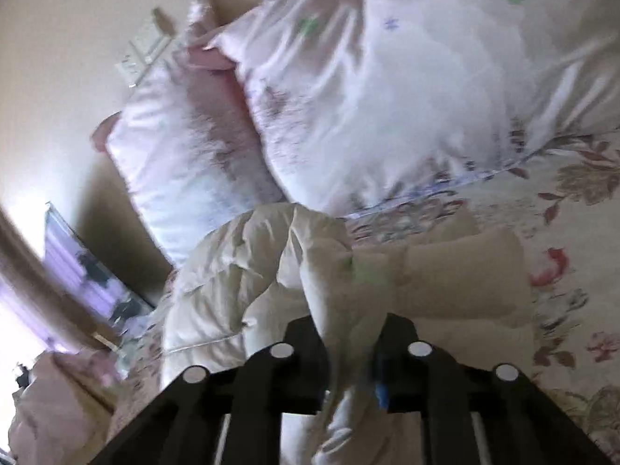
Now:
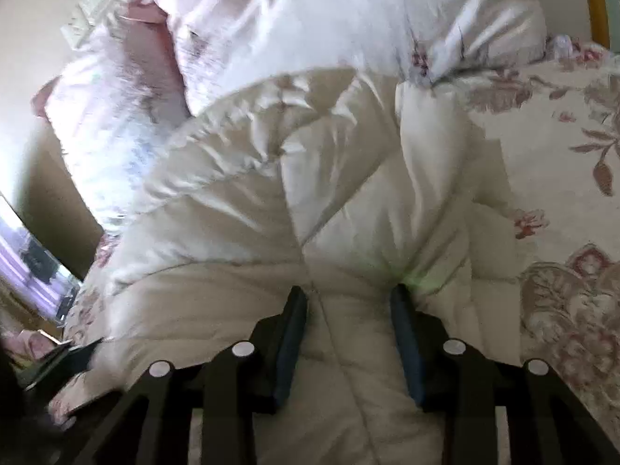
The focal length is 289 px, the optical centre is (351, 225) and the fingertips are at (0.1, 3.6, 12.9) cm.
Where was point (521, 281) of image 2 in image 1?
[590, 403]
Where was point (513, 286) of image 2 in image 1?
[582, 405]
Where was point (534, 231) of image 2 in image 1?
[611, 356]
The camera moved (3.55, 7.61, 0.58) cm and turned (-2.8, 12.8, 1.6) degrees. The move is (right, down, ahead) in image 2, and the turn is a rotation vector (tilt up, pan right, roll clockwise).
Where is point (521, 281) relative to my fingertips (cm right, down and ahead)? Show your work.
In image 1: (590, 403)
Lens distortion: too large to triangulate
Depth ≈ 14.3 cm
Right of the camera ≈ 9.8 cm
Down from the camera ≈ 3.3 cm
From the fingertips = (right, down, depth) - fingertips = (9.8, 3.3, 14.3) - (0.1, 3.6, 12.9) = (9.7, -0.3, 1.4) cm
Is that point where the fingertips would close? no
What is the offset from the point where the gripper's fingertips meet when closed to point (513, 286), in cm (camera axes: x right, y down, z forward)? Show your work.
In image 1: (582, 405)
Lens distortion: too large to triangulate
Depth ≈ 13.1 cm
Right of the camera ≈ 8.5 cm
Down from the camera ≈ 3.2 cm
From the fingertips = (right, down, depth) - fingertips = (8.5, 3.2, 13.1) - (0.1, 3.6, 12.9) = (8.4, -0.4, 0.2) cm
Is that point where the fingertips would close? no
